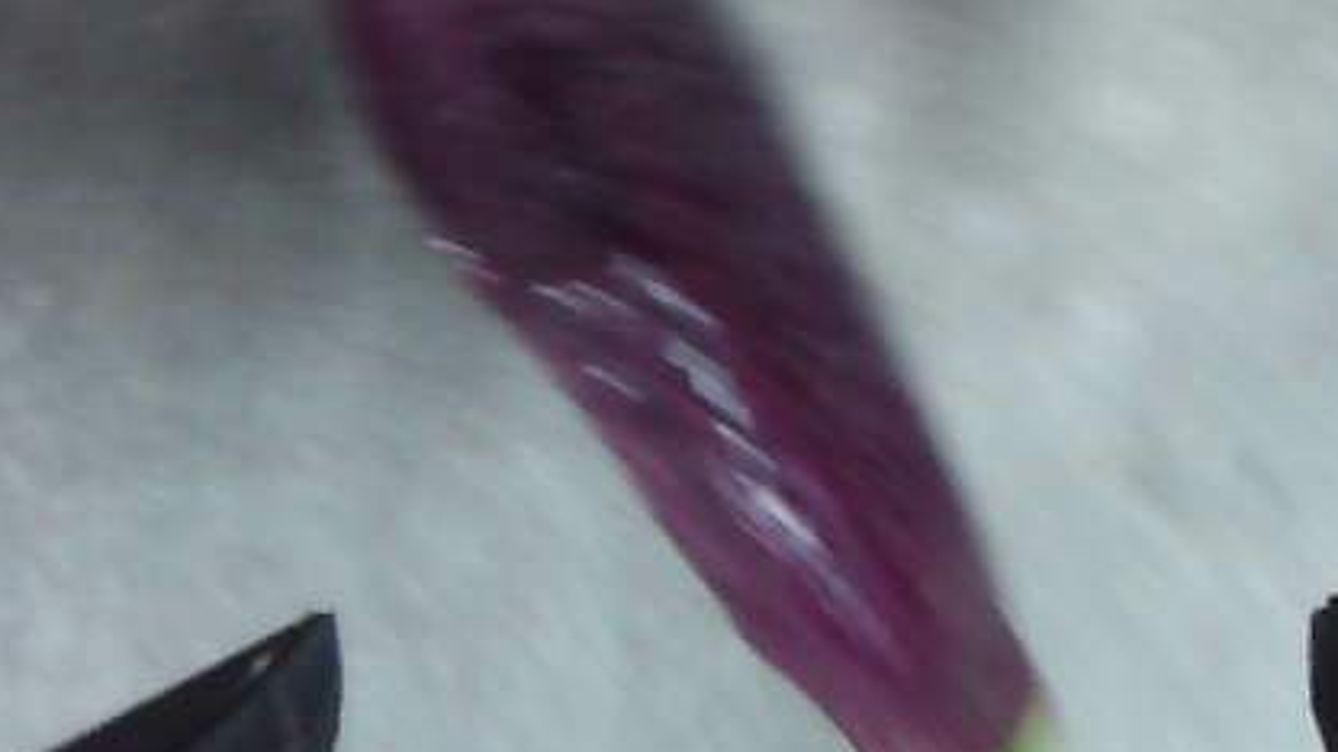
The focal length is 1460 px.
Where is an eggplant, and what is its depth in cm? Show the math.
Position in the image: (693, 342)
Opposite edges: (593, 419), (841, 253)
Size in the image = √((841 − 593)² + (419 − 253)²) = 298 px
Physical size ≈ 3.9 cm
Distance = focal length × physical size ÷ size in the image = 1460 × 3.9 ÷ 298 = 19.1 cm
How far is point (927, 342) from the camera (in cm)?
23.4
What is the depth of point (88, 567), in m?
0.183
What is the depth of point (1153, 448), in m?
0.254
